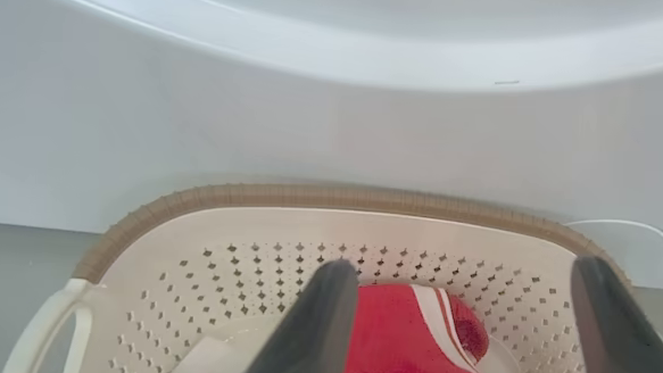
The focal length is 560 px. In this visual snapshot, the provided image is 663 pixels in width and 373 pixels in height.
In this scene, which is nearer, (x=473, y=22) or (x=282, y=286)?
(x=473, y=22)

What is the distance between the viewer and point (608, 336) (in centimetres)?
7.4

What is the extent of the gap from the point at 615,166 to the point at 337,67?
0.157 metres

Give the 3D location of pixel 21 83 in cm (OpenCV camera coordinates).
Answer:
(-13.2, -4.4, 27.8)

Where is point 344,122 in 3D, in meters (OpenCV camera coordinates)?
(0.007, -0.030, 0.274)

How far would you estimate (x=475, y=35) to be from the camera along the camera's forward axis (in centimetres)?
23.4

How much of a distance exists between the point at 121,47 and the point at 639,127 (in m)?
0.232

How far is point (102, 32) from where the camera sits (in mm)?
242

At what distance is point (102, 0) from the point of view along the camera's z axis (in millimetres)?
235

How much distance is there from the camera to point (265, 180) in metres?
0.327

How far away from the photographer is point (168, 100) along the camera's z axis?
0.906 ft

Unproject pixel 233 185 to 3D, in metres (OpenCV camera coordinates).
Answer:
(-0.050, 0.001, 0.316)

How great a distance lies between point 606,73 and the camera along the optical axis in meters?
0.220

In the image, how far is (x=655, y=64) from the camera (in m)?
0.212

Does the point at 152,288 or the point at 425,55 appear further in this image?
the point at 152,288

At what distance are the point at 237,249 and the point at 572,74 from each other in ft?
0.712

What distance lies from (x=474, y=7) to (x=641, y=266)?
0.918 ft

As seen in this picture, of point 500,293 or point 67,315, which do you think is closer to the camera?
point 67,315

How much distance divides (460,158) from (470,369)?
138mm

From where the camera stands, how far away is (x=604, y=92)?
0.229m

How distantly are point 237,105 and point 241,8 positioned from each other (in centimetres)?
4.6
